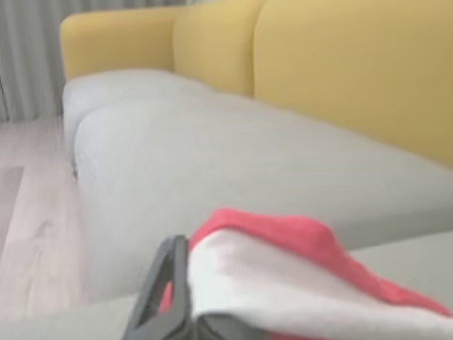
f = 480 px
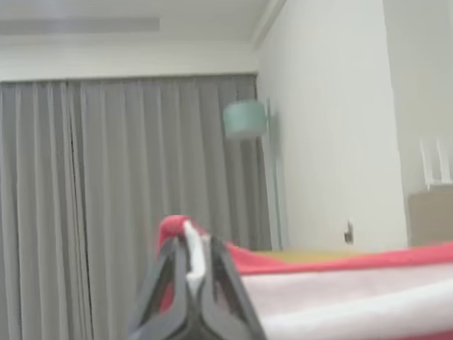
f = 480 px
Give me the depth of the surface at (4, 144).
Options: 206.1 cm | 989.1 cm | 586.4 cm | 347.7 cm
347.7 cm
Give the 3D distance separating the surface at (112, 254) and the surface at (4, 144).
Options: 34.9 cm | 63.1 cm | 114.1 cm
114.1 cm
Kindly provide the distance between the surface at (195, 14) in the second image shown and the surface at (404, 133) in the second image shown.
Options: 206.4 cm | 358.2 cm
206.4 cm
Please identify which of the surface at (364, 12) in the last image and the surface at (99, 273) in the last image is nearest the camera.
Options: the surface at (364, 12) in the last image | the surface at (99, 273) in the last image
the surface at (364, 12) in the last image
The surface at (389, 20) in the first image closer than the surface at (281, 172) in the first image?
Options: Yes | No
No
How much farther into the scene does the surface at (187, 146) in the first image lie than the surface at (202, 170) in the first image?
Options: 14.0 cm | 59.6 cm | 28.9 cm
14.0 cm
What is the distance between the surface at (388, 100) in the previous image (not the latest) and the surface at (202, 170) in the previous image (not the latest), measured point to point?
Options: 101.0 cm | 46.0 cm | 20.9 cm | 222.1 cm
46.0 cm
